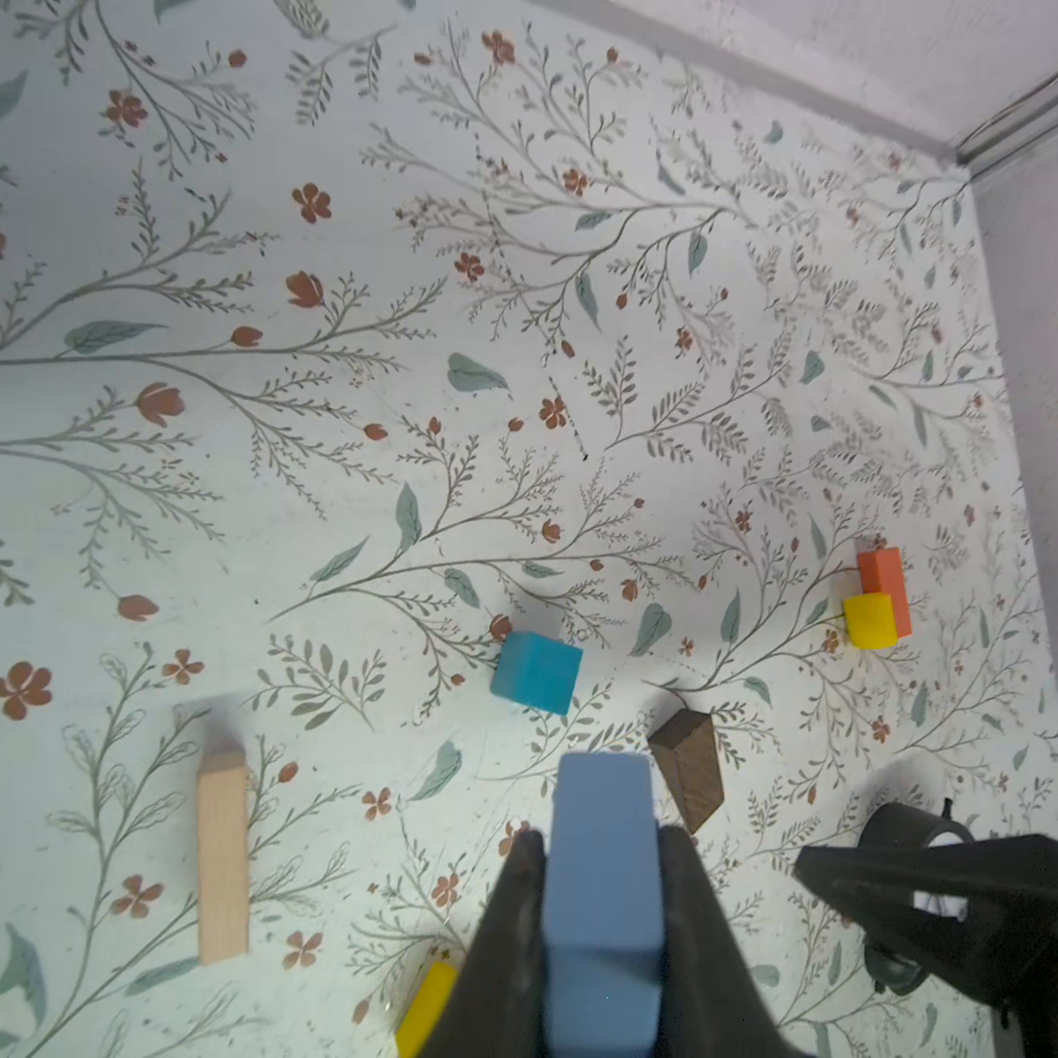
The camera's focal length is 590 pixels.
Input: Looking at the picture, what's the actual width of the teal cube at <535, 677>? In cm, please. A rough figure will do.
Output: My estimate is 4cm.
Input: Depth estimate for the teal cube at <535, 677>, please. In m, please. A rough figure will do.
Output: Somewhere near 0.27m.
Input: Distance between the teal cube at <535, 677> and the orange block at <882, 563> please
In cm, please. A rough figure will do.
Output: Just about 28cm.
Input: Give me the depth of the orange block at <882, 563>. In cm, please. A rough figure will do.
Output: Approximately 43cm.
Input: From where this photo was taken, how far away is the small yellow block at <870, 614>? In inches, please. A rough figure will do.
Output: Somewhere near 16in.
